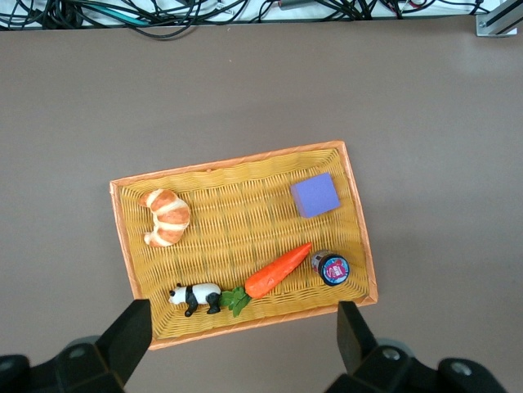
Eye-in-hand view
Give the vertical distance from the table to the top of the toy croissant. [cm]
5.3 cm
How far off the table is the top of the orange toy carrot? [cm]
4.1 cm
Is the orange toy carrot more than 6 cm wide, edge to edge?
no
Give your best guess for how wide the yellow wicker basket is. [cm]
28.0 cm
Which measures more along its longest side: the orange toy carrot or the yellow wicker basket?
the yellow wicker basket
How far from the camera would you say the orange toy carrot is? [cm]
54.8 cm
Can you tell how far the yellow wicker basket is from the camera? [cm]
58.5 cm
